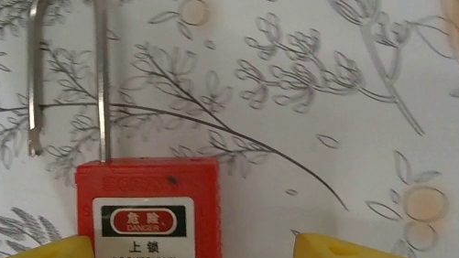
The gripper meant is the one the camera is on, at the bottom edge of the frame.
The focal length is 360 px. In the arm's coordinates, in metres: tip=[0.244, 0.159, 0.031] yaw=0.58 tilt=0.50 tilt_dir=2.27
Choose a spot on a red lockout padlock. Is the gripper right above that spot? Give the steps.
Red lockout padlock: pixel (150, 250)
Where the gripper would land: (194, 252)
Offset right in the image ≈ -0.012 m
Offset up in the image ≈ 0.000 m
Image right, in the arm's axes = (cos(yaw), sin(yaw)) = (cos(0.58), sin(0.58)) = (0.836, 0.548)
Image up, in the arm's axes = (-sin(yaw), cos(yaw)) = (-0.548, 0.836)
Move = offset right × image right + offset up × image up = -0.012 × (0.836, 0.548) + 0.000 × (-0.548, 0.836) = (-0.010, -0.007) m
Target = tip + move = (0.244, 0.159) + (-0.010, -0.007) = (0.234, 0.152) m
Distance to move = √((-0.010)² + (-0.007)²) = 0.012 m
Lined up (within 0.02 m)? 0.012 < 0.02, so yes
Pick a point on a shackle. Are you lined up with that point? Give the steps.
Shackle: pixel (68, 53)
Where the gripper would land: (194, 252)
Offset right in the image ≈ -0.041 m
Offset up in the image ≈ 0.058 m
Image right, in the arm's axes = (cos(yaw), sin(yaw)) = (cos(0.58), sin(0.58)) = (0.836, 0.548)
Image up, in the arm's axes = (-sin(yaw), cos(yaw)) = (-0.548, 0.836)
Move = offset right × image right + offset up × image up = -0.041 × (0.836, 0.548) + 0.058 × (-0.548, 0.836) = (-0.066, 0.026) m
Target = tip + move = (0.244, 0.159) + (-0.066, 0.026) = (0.178, 0.185) m
Distance to move = √((-0.066)² + 0.026²) = 0.071 m
Lined up (within 0.02 m)? 0.071 ≥ 0.02, so no
